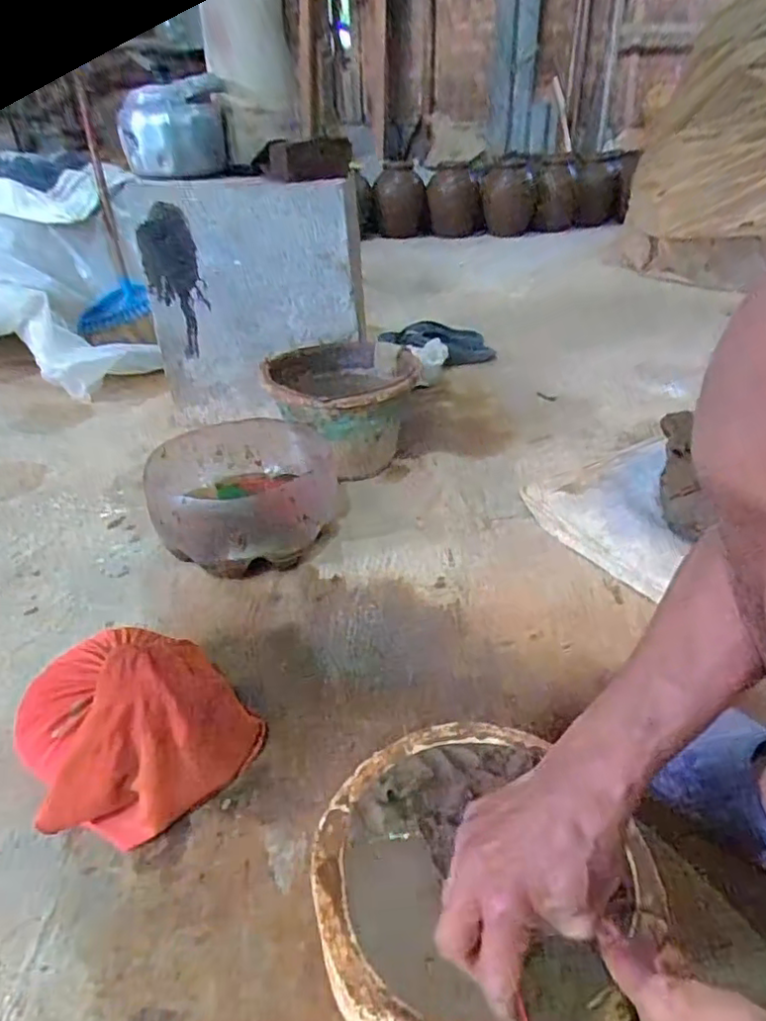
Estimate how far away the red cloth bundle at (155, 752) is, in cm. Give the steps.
Endpoints: (34, 826), (231, 684)
Real size ≈ 22.0 cm
Apparent size = √((231 - 34)² + (826 - 684)²) = 243 px
Focal length ≈ 630 px
Depth = focal length · real size / apparent size = 630 · 22.0 / 243 = 57.0 cm
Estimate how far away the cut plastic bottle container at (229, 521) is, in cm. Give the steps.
Endpoints: (144, 495), (341, 495)
Real size ≈ 27.3 cm
Apparent size = 341 - 144 = 197 px
Depth = focal length · real size / apparent size = 630 · 27.3 / 197 = 87.3 cm
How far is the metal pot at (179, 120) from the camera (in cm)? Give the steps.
Endpoints: (117, 127), (224, 127)
Real size ≈ 18.6 cm
Apparent size = 224 - 117 = 107 px
Depth = focal length · real size / apparent size = 630 · 18.6 / 107 = 109.5 cm
